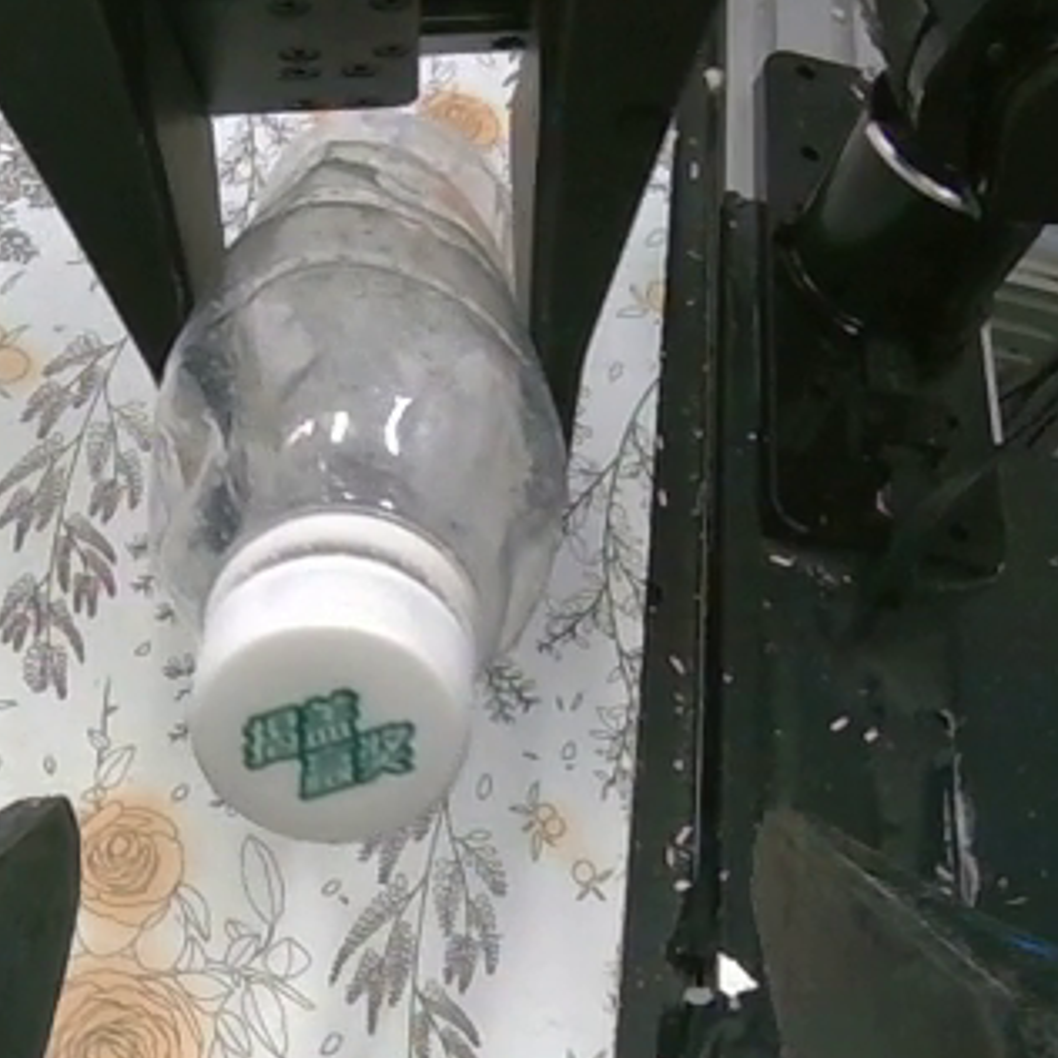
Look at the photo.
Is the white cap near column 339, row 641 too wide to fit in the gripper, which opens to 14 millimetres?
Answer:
yes
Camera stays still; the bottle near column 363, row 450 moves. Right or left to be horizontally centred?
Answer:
right
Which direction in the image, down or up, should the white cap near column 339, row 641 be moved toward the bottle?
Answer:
up
